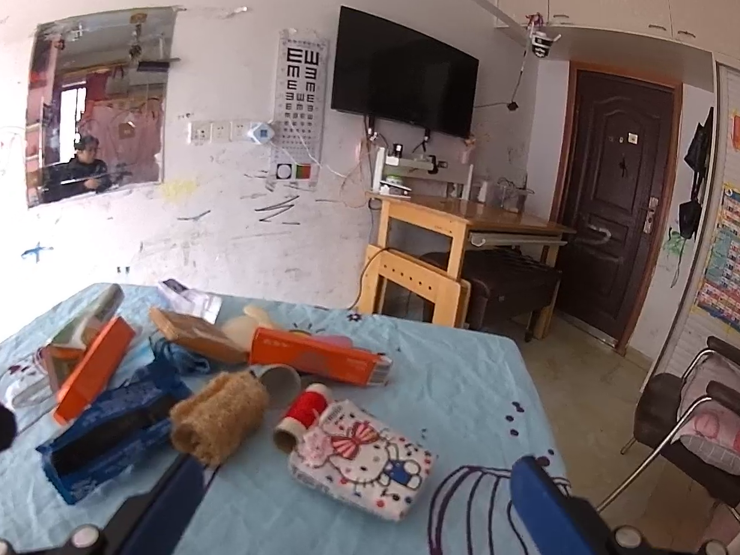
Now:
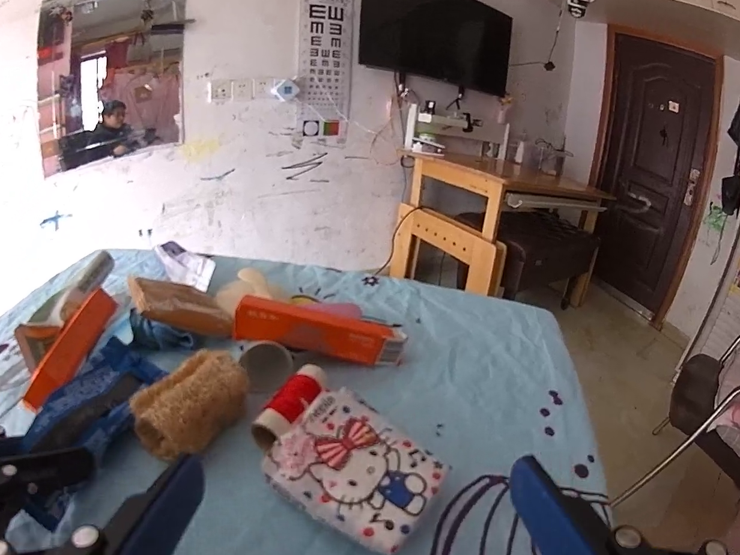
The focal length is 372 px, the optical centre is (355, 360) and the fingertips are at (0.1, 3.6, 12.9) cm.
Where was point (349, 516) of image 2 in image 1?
[364, 493]
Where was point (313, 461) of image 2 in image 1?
[331, 453]
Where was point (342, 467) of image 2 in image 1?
[354, 457]
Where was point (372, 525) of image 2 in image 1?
[383, 498]
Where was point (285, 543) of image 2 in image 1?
[312, 520]
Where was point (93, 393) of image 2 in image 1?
[136, 403]
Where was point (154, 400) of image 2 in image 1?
[193, 410]
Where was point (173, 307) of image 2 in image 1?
[194, 336]
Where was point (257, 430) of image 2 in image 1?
[279, 435]
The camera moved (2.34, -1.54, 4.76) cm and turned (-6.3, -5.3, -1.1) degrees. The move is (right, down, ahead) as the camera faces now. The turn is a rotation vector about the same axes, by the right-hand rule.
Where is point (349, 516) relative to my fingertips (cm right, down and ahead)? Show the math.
Same point in image 1: (364, 493)
Lens distortion: small
Without the rotation = (364, 493) rotated by (6.3, 5.3, 1.1) degrees = (396, 450)
Shift in y = 450 - 516 = -66 px
Pixels from centre = 450 - 360 = 90 px
Depth = (focal length · move down - pixels from centre · move ahead) / shift = (372 · (-1.54) - 90 · 4.76) / (-66) = (-572.88 - 428.4) / (-66) = -1001.28 / (-66) = 15.2 cm
Right of the camera ≈ -0.3 cm
Down from the camera ≈ 6.8 cm
From the fingertips = (right, down, depth) - fingertips = (-0.3, 6.8, 15.2) - (0.1, 3.6, 12.9) = (-0.4, 3.2, 2.3) cm
Between the fingers? no
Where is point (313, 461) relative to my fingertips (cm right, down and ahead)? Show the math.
Same point in image 1: (331, 453)
Lens distortion: small
Without the rotation = (331, 453) rotated by (6.3, 5.3, 1.1) degrees = (364, 410)
Shift in x = 364 - 313 = 51 px
Pixels from centre = 364 - 355 = 9 px
Depth = (focal length · move right - pixels from centre · move ahead) / shift = (372 · 2.34 - 9 · 4.76) / 51 = (870.48 - 42.84) / 51 = 827.64 / 51 = 16.2 cm
Right of the camera ≈ -1.9 cm
Down from the camera ≈ 4.6 cm
From the fingertips = (right, down, depth) - fingertips = (-1.9, 4.6, 16.2) - (0.1, 3.6, 12.9) = (-2.0, 1.0, 3.3) cm
Between the fingers? no
